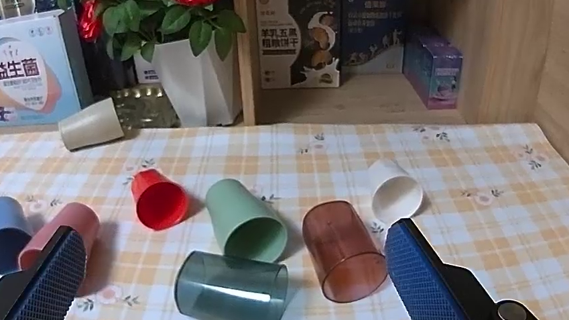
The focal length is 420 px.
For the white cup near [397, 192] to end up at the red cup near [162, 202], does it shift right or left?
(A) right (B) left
(B)
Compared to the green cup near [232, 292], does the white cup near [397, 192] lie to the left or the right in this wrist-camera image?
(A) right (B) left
(A)
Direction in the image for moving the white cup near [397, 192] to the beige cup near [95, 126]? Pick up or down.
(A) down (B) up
(B)
